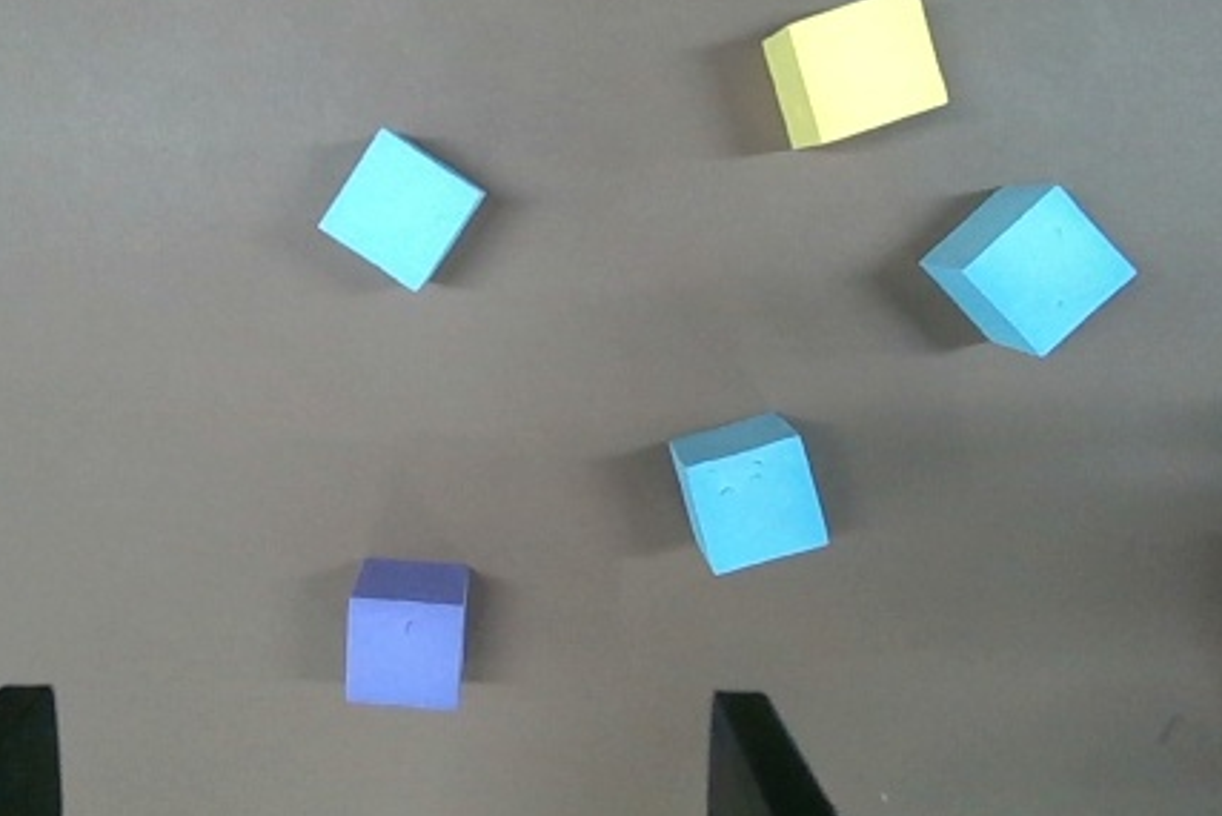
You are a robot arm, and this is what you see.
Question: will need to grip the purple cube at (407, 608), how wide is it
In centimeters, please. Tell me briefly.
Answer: Just about 6.2 centimetres.

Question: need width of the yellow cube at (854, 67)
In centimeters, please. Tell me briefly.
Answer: 7.4 centimetres, roughly.

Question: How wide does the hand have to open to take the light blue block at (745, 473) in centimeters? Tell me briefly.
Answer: 6.4 centimetres wide.

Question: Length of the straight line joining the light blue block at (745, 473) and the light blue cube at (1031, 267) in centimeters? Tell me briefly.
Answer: That's roughly 17.0 centimetres.

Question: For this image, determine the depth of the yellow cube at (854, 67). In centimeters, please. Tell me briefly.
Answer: Somewhere near 52.9 centimetres.

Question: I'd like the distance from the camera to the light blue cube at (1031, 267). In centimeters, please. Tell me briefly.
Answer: Roughly 53.7 centimetres.

